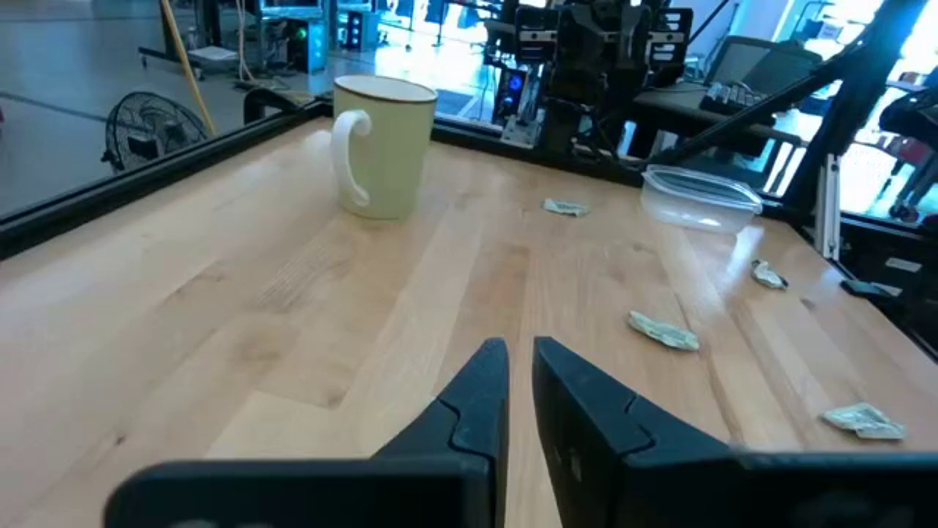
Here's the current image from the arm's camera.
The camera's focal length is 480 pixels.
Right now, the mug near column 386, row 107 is 13 inches from the gripper tips.
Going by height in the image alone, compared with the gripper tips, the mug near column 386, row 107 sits higher.
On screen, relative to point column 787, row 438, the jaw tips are higher.
